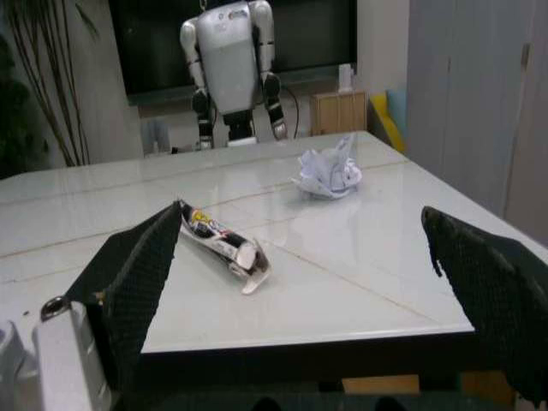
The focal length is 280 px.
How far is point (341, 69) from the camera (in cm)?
219.2
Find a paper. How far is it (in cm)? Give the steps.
Location: (330, 175)
Endpoints: (296, 184), (354, 162)
Apparent size = √((354 − 296)² + (184 − 162)²) = 62 px
Physical size ≈ 10.6 cm
Distance from the camera = focal length × physical size / apparent size = 280 × 10.6 / 62 = 47.9 cm
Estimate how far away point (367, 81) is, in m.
2.33
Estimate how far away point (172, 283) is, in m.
0.32
